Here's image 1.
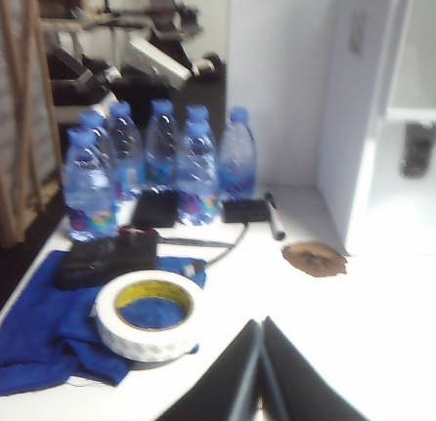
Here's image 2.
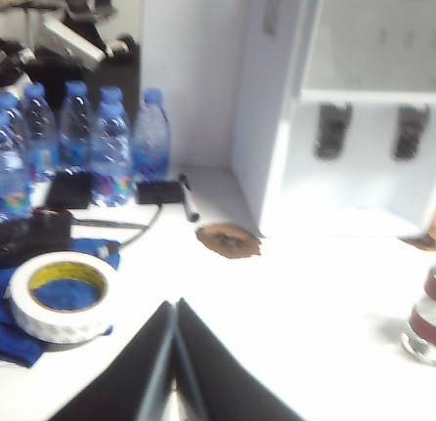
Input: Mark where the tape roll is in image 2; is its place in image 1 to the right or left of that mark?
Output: right
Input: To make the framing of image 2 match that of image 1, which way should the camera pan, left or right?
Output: left
